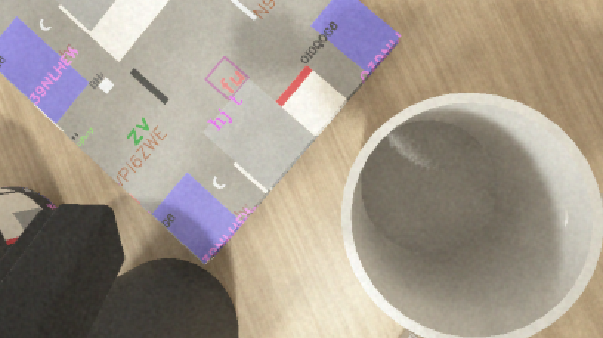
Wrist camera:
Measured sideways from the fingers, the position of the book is 3.9 inches left.
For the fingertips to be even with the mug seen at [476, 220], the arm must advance 5.0 inches.
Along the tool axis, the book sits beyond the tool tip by 7.4 inches.
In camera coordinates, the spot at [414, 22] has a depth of 10.2 inches.
